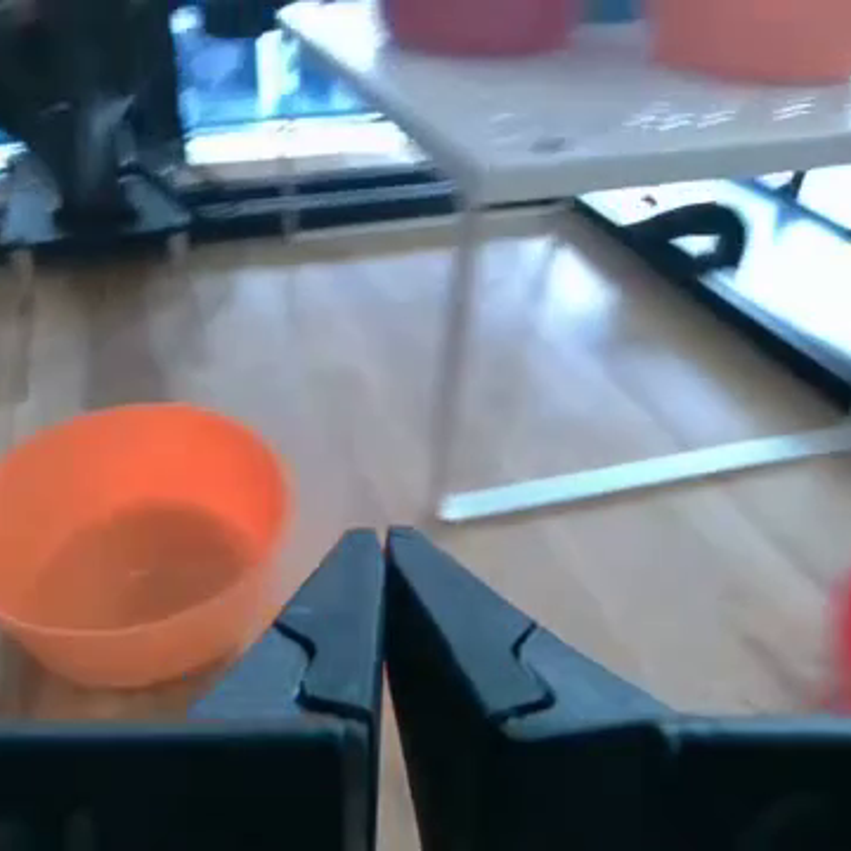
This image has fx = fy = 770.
Q: teleop check: sideways distance from claw to the bowl near column 124, row 542, in cm? No need to be exact.
A: Maybe 9 cm left.
Q: How much does the wrist need to advance for the fingertips to be even with the bowl near column 124, row 542, in cm? No need to be exact.
A: 19 cm from the fingertips.
